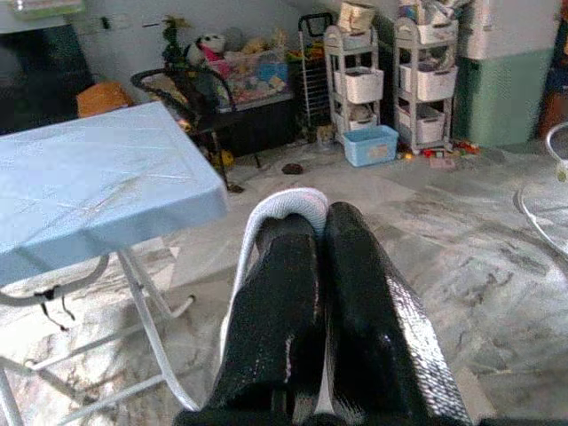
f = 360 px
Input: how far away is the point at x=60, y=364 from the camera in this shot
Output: About 45.6 inches
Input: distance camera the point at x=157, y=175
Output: About 21.0 inches
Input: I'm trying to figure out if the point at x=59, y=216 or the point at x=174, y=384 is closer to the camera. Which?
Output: The point at x=59, y=216
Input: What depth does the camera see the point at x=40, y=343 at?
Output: About 49.2 inches
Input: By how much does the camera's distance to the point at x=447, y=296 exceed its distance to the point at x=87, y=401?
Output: About 6.2 inches
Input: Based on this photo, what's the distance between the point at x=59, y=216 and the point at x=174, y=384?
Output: About 24.8 inches
